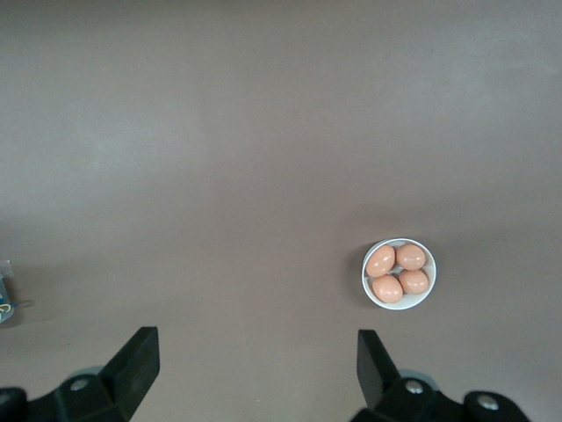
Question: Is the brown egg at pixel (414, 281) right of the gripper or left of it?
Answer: Right.

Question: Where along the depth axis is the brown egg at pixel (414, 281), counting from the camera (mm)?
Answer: Roughly 539 mm.

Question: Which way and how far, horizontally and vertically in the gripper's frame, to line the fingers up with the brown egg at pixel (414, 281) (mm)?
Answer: Right: 224 mm; down: 94 mm.

